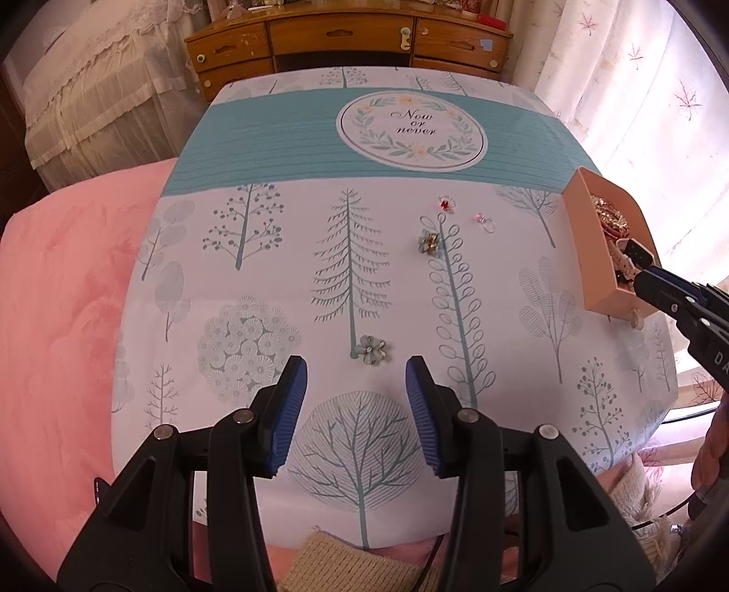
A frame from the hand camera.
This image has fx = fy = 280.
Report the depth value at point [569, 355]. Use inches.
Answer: 7.6 in
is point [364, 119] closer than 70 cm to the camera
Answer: Yes
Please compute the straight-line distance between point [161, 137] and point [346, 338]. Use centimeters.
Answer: 132.0 cm
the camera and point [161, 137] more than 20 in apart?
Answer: Yes
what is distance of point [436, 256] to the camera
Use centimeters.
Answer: 23.7 cm
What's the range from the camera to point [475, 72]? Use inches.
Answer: 28.7 in
